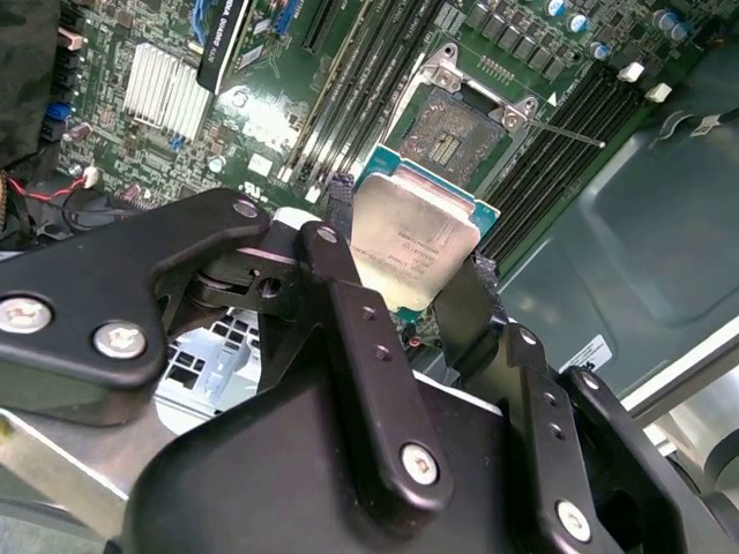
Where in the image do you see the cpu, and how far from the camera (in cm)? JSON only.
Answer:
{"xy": [412, 237], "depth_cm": 14.7}

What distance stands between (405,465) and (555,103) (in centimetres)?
25.8

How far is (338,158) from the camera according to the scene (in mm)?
285

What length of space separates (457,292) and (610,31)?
18.9 centimetres

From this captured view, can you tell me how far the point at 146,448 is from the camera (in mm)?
62

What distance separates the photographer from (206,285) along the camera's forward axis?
0.098 meters

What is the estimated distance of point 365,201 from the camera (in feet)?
0.460

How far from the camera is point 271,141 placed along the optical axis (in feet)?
0.935

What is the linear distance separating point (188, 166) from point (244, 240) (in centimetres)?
22.9

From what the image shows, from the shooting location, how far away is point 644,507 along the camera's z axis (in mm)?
86

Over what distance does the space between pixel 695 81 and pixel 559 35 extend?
7.7 centimetres

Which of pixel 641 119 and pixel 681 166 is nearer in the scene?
pixel 681 166

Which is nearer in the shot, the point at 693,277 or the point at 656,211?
the point at 693,277

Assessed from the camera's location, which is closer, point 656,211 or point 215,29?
point 215,29

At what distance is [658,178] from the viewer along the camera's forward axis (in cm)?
24.0

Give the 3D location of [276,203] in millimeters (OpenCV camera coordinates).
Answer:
(-62, -48, 310)

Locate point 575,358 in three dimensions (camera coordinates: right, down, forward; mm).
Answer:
(107, 43, 234)

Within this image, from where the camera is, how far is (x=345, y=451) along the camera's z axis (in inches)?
2.59
